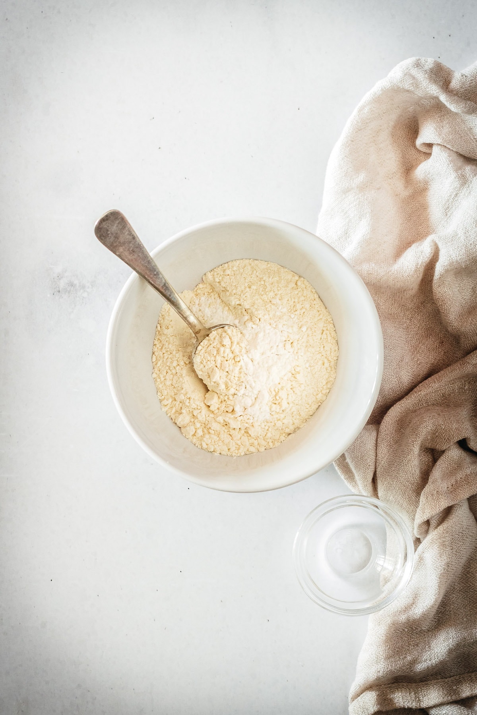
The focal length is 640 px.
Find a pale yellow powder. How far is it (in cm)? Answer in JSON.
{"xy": [245, 359], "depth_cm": 37.9}
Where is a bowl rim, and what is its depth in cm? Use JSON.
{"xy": [137, 278], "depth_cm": 36.7}
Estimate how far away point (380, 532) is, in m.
0.420
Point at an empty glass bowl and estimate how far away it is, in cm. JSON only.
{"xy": [353, 554], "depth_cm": 42.9}
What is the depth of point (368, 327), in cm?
37.2
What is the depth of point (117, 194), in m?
0.438
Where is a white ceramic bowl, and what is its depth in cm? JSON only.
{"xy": [187, 274], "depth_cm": 40.4}
